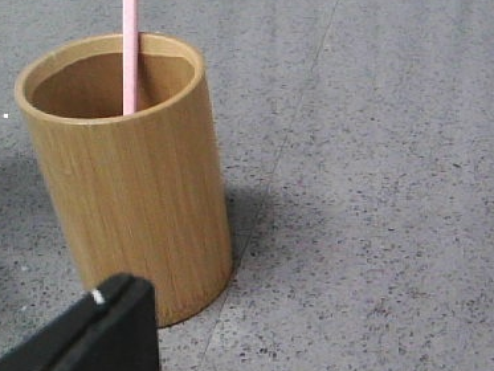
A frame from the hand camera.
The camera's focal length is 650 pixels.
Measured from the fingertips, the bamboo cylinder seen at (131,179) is 192 millimeters away.
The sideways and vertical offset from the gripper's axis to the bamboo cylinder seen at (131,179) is 95 millimeters left and 46 millimeters down.
